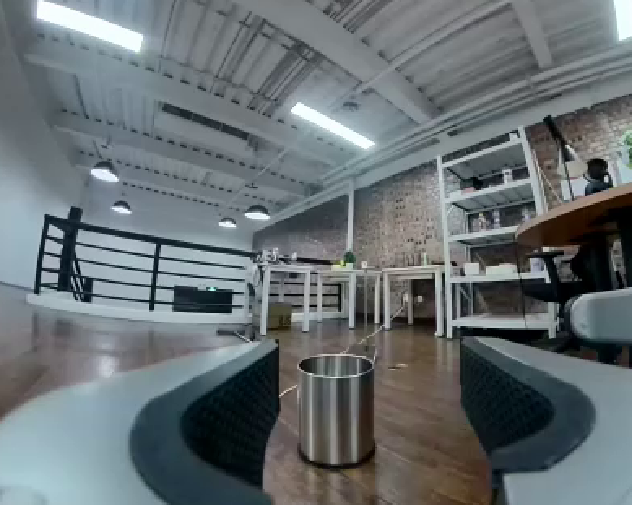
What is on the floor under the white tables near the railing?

A cardboard box

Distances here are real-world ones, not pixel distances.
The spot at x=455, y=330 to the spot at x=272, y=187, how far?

4.71 m

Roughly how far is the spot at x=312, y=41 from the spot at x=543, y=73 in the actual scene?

2.42 m

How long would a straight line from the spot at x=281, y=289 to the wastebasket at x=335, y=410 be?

2.93 m

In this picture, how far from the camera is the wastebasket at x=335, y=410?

0.64 m

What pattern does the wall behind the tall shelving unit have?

Exposed brick

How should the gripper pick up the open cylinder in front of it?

Close the jaws evenly on its opposite sides and lift it straight up, gently enough not to dent the metal.

